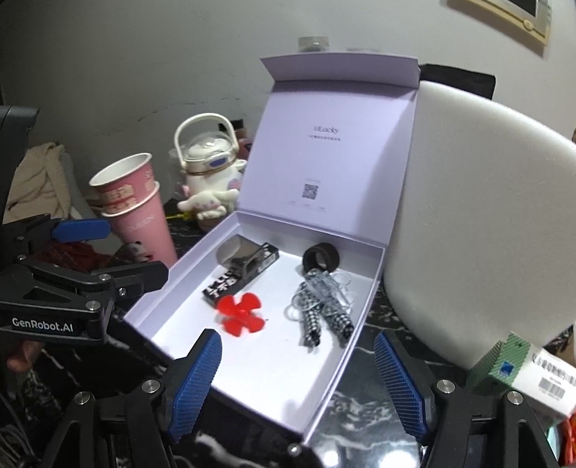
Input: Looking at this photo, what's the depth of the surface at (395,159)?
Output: about 291 millimeters
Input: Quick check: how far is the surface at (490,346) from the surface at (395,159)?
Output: about 234 millimeters
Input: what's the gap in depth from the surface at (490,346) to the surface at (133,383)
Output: about 53 millimeters
